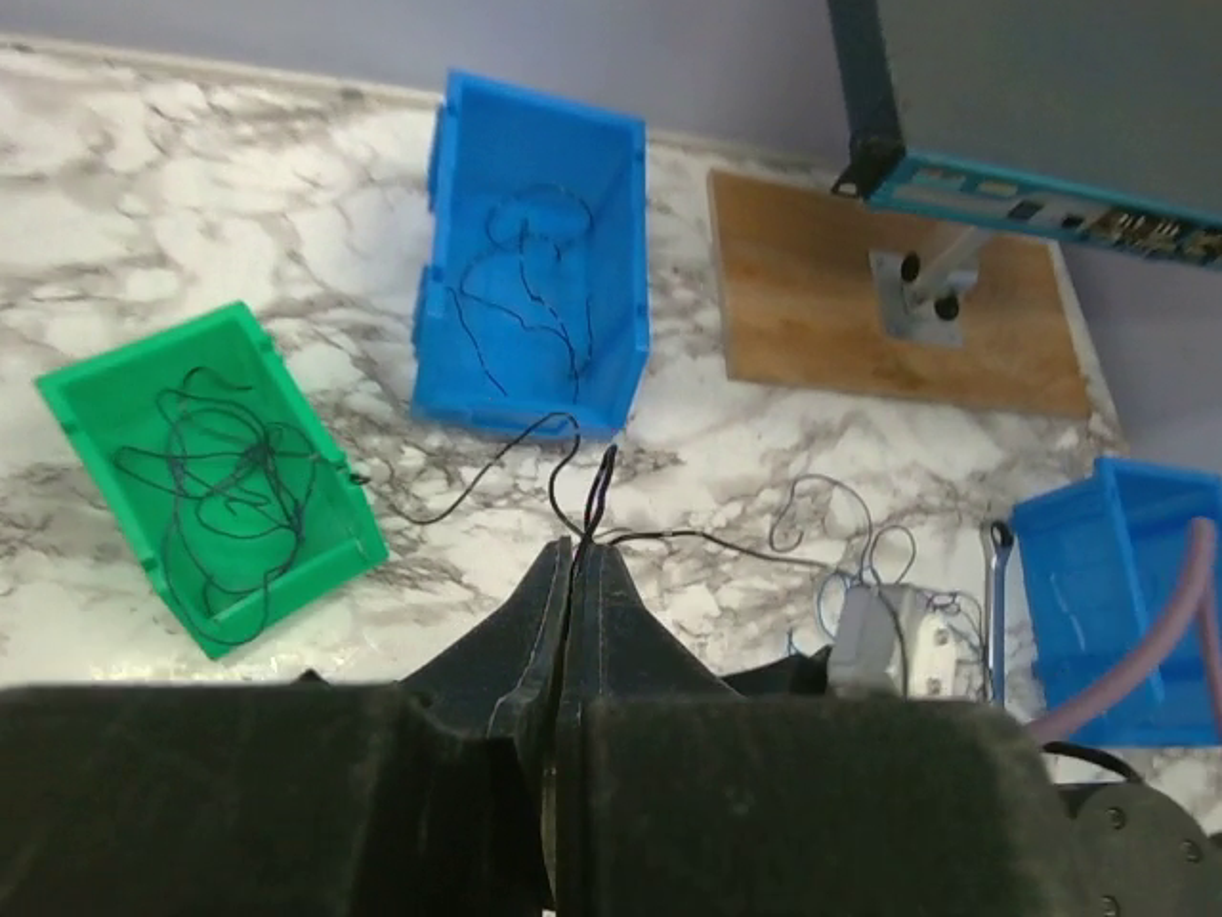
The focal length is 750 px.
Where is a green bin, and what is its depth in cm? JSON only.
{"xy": [117, 392], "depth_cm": 44.3}
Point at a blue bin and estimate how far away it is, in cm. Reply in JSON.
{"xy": [613, 285], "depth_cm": 57.3}
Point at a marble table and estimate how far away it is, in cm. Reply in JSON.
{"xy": [117, 155], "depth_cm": 54.3}
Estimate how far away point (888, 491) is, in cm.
69.0
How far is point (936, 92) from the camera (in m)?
0.403
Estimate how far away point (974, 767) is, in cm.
3.2
